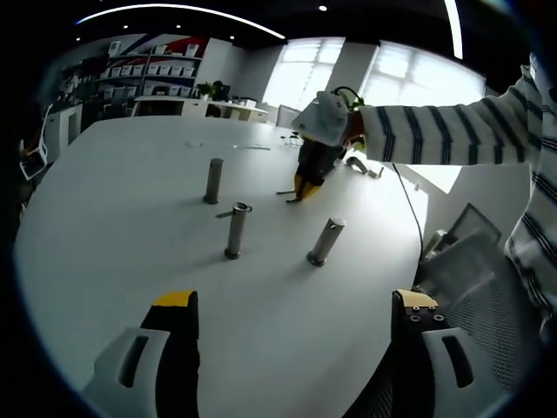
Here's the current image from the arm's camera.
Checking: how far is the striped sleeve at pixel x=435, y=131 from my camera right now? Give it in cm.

20.1 centimeters

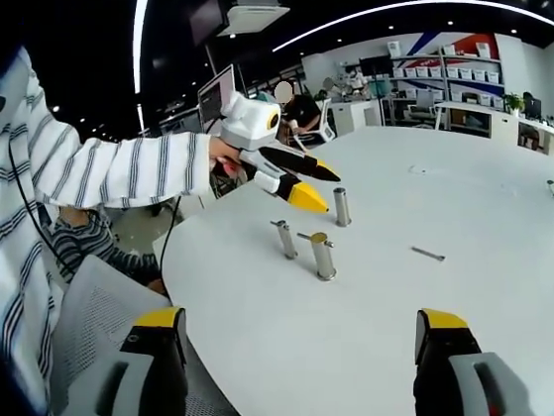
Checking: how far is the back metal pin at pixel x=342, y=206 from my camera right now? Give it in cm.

32.4 centimeters

